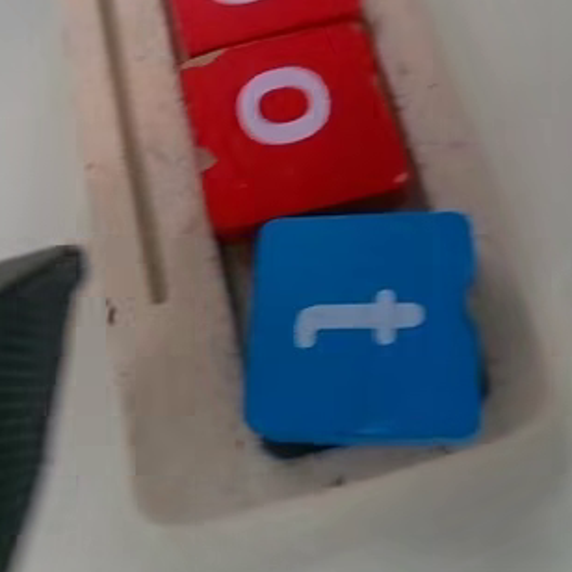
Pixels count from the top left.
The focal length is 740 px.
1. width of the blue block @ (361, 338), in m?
0.03
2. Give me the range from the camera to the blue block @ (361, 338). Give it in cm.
10
